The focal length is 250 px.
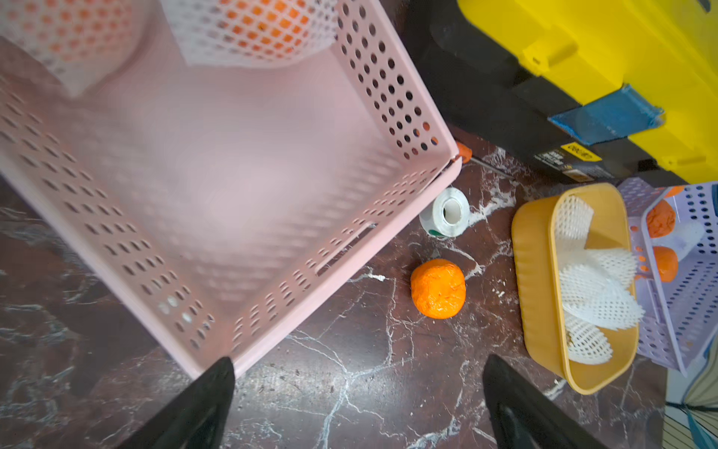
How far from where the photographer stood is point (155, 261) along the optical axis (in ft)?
0.621

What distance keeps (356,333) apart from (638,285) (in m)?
0.427

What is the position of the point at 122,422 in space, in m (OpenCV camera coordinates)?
(-0.192, 0.151, 0.204)

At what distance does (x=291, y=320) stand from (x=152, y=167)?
0.561 feet

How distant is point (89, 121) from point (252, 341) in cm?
20.8

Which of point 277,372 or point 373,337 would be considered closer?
point 277,372

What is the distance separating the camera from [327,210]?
0.264 meters

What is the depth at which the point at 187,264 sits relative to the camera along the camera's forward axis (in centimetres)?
21.9

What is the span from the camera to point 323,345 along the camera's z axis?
10.39 inches

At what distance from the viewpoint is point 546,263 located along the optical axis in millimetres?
306

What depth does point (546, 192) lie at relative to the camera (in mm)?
390

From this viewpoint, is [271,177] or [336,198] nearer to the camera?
[271,177]

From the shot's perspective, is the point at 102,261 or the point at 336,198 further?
the point at 336,198

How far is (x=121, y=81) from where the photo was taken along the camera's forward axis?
0.675 ft

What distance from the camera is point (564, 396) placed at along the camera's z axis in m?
0.400

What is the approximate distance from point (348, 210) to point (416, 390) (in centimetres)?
21.9

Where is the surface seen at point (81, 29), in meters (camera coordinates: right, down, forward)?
(-0.175, -0.115, 0.158)

